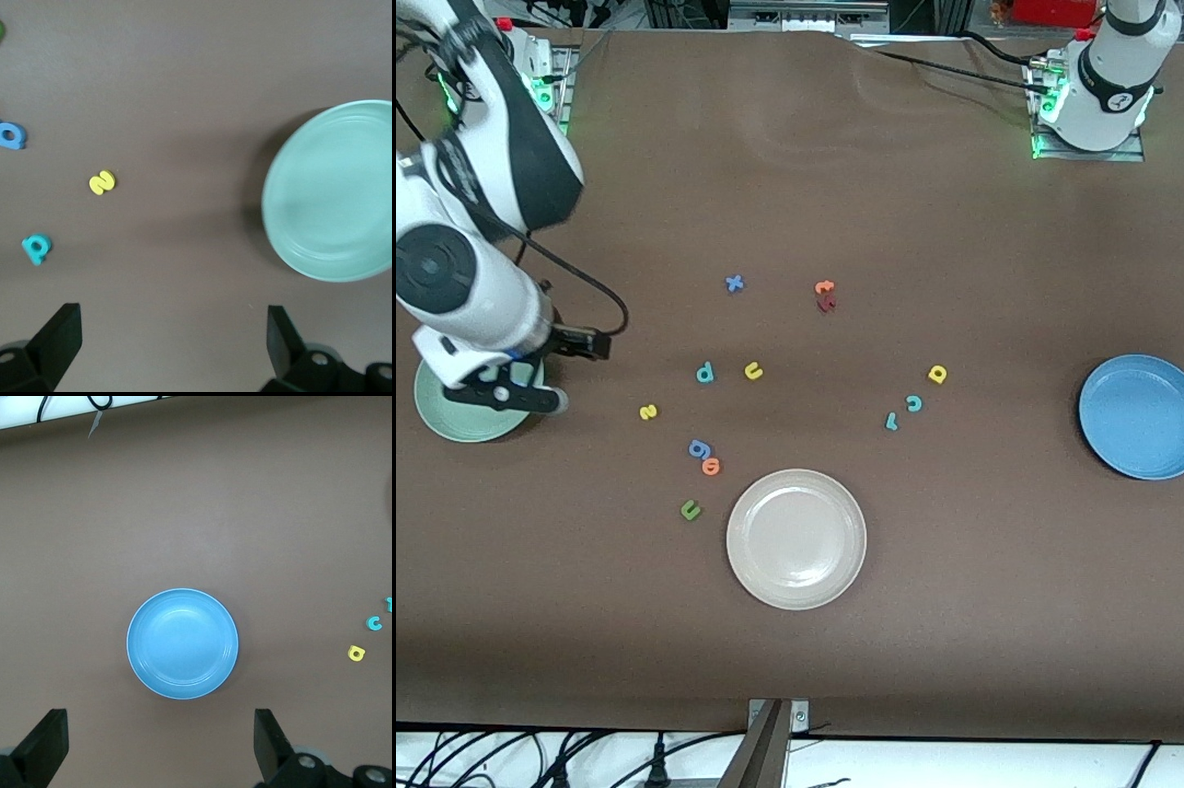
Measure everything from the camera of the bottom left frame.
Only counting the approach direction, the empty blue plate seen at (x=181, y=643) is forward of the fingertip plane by 16.0 inches.
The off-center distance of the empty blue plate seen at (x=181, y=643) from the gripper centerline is 0.3 inches to the right.
